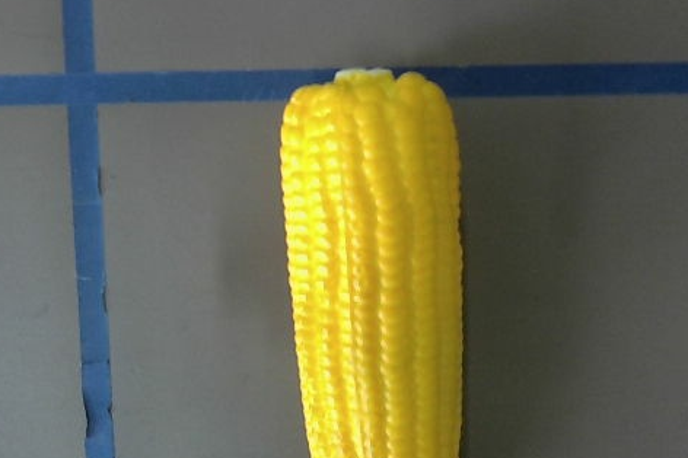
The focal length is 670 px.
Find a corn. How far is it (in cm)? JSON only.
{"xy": [370, 155], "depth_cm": 17.9}
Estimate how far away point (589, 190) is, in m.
0.225
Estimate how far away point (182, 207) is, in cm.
23.0
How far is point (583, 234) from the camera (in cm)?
22.7
